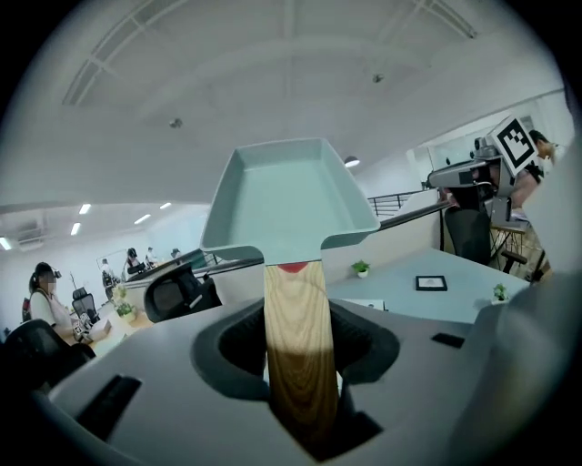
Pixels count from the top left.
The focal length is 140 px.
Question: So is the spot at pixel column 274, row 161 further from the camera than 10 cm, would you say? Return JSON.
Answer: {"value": true}

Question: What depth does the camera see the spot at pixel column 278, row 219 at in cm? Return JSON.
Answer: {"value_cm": 15.1}

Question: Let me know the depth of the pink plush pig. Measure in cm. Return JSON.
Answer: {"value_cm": null}

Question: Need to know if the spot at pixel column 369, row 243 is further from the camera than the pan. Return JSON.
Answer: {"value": true}

